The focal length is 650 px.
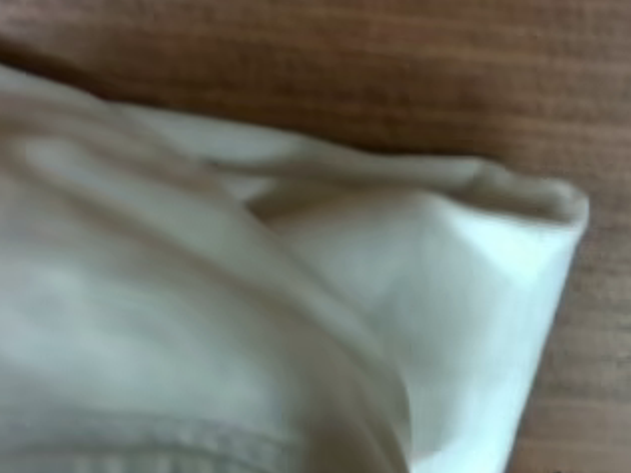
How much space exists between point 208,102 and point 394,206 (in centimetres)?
3.8

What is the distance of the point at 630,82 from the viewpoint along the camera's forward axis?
0.370 ft

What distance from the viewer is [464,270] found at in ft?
0.411

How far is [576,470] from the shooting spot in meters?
0.151

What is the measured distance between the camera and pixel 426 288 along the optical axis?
0.415 feet

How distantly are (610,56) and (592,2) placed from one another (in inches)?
0.40

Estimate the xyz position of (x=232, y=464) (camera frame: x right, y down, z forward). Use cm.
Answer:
(-1.4, 4.1, 11.7)

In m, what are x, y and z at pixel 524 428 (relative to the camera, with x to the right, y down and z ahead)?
(0.050, 0.046, 0.147)

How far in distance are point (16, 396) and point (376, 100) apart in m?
0.083

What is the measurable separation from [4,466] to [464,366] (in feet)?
0.291

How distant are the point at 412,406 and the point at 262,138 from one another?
6.3 centimetres

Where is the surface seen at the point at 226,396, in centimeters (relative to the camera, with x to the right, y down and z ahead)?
(-1.6, 2.9, 11.9)

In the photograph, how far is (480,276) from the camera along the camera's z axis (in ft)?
0.412

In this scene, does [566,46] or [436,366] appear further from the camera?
[436,366]

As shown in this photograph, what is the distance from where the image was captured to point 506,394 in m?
0.138

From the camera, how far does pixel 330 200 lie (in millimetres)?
123

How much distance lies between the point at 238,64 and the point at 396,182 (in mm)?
35

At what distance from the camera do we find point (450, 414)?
13.8 centimetres

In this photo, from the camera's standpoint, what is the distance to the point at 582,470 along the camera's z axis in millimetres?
151
